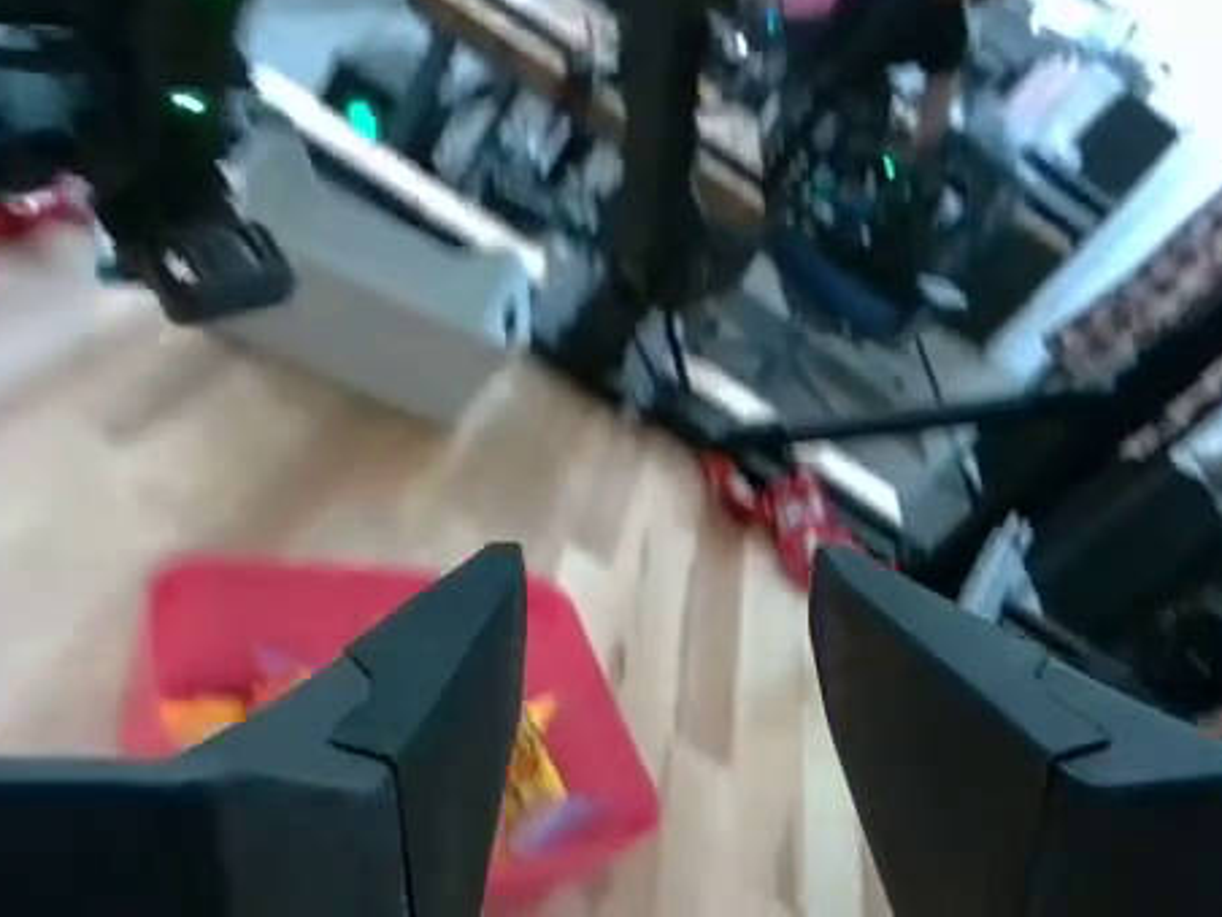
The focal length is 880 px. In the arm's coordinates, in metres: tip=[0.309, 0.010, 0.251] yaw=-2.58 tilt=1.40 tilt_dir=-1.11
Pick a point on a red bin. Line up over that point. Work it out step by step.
Red bin: at (233, 607)
Going straight down, the gripper lands: below the image
Error right in the image ≈ -0.050 m
Error up in the image ≈ 0.170 m
Image right, in the arm's axes = (cos(yaw), sin(yaw)) = (cos(-2.58), sin(-2.58)) = (-0.846, -0.533)
Image up, in the arm's axes = (-sin(yaw), cos(yaw)) = (0.533, -0.846)
Move = error right × image right + error up × image up = -0.050 × (-0.846, -0.533) + 0.170 × (0.533, -0.846) = (0.133, -0.117) m
Goal = tip + move = (0.309, 0.010) + (0.133, -0.117) = (0.442, -0.107) m
Distance to move = √(0.133² + (-0.117)²) = 0.177 m
Lined up before the move (within 0.02 m)? 0.177 ≥ 0.02, so no
